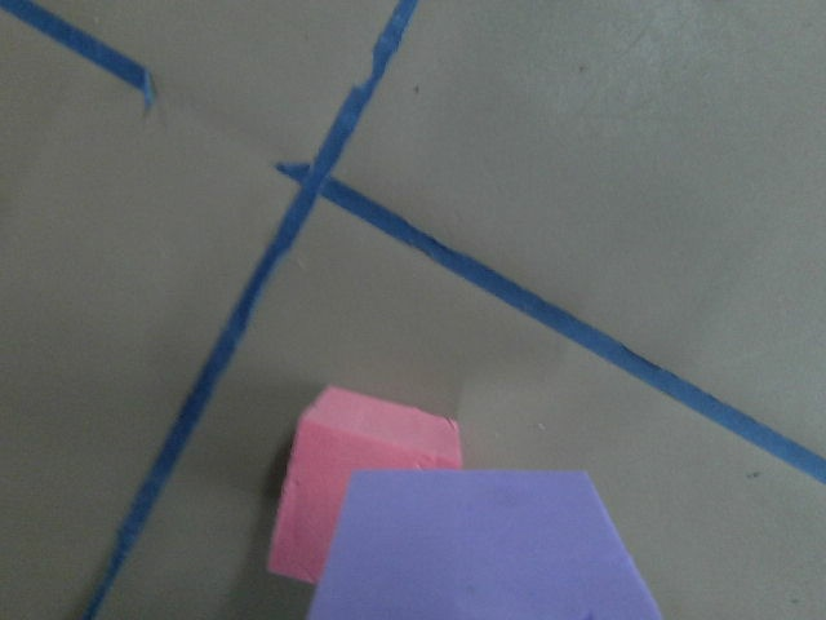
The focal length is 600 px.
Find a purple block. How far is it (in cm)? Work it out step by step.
Pixel: (434, 545)
Edge pixels: (332, 545), (622, 545)
Span in pixels = 622 - 332 = 290 px
Physical span ≈ 7.6 cm
Distance from the camera = focal length × physical span / span in pixels = 600 × 7.6 / 290 = 15.7 cm
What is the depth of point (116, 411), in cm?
28.2
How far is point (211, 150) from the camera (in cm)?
27.1
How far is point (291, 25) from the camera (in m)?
0.266
